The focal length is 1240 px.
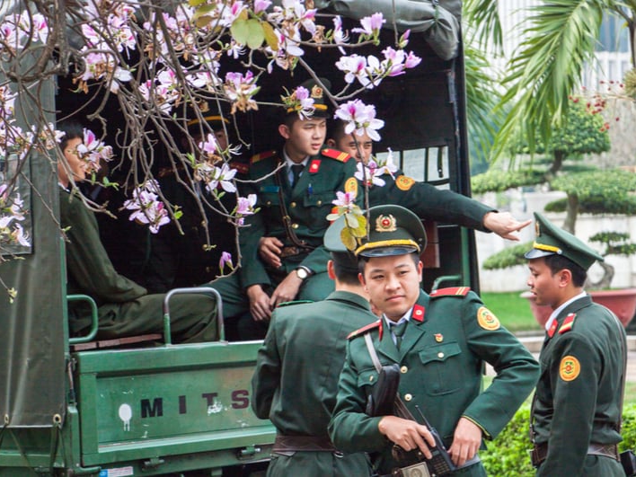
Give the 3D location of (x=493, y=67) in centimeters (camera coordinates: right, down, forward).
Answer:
(182, -177, 1289)

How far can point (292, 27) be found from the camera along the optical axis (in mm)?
4063

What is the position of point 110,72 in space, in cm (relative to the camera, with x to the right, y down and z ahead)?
(-75, -60, 452)

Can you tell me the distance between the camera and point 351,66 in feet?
13.9

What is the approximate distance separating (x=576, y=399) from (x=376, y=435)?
1032 millimetres

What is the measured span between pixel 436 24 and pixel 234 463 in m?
2.57

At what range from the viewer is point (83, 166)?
6004 mm

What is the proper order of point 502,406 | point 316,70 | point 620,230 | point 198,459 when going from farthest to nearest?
point 620,230 > point 316,70 > point 198,459 > point 502,406

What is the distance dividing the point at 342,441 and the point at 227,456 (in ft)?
6.22

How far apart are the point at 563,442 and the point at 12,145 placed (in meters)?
2.68

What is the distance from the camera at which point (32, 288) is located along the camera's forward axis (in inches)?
225

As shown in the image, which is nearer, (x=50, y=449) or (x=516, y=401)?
(x=516, y=401)

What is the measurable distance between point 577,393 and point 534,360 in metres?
0.62

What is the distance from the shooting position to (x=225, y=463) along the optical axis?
609cm

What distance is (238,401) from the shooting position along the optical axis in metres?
6.19

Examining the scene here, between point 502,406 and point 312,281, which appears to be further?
point 312,281

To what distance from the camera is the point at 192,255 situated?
7732 mm

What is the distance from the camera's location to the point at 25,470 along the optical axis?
5.78 m

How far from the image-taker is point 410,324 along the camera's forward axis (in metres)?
4.48

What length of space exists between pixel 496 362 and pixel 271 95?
4.03 m

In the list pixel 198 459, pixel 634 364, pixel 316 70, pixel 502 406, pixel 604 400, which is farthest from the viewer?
pixel 634 364

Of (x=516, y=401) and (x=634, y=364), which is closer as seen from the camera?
(x=516, y=401)

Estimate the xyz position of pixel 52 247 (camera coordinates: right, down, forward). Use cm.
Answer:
(-120, 4, 562)
